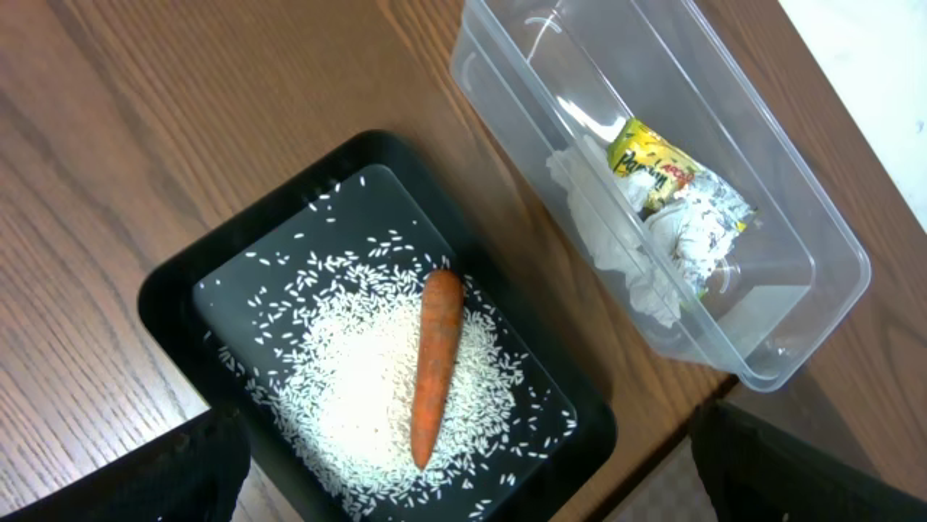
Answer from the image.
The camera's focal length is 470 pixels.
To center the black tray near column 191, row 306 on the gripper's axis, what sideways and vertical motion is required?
17.4 centimetres left; 8.4 centimetres down
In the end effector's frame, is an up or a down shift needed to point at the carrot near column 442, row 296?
down
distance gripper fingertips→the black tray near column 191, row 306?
about 26.6 centimetres
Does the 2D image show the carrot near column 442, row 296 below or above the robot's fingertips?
above
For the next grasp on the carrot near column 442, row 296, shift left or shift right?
left
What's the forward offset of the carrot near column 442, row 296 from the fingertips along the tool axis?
about 19.8 centimetres
